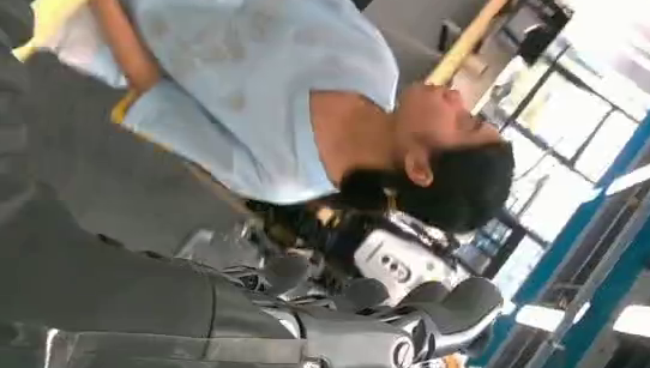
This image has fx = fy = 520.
How far is the surface at (x=329, y=174) from where the picture was taken? Round it. Say it as you would aloud. -> eighty-four centimetres
Work out how far the surface at (x=307, y=115) is from the camera's viewpoint. Round it. Say it as you would aloud. -> eighty-four centimetres
Between the surface at (x=307, y=115) and the surface at (x=338, y=11), how far is it? Round it. Say it as you would aloud. -> twenty-two centimetres
Please tell me the depth of the surface at (x=193, y=12) as seen from the camera. Round it. Say it as you would aloud. -> eighty-nine centimetres
Guess how far the surface at (x=489, y=167) is from the lens. Round it. Say it as you would aloud. -> seventy-three centimetres
In this photo, does the surface at (x=280, y=138) lie less than 190 centimetres from the point the shot was taken from? Answer yes or no. -> yes
Give me the depth of the surface at (x=209, y=142). Round it. Say it as you would aloud. -> eighty-five centimetres
Tell me the distance from the viewpoint to the surface at (x=338, y=11). Round it. Say it as you would aloud. -> ninety-two centimetres
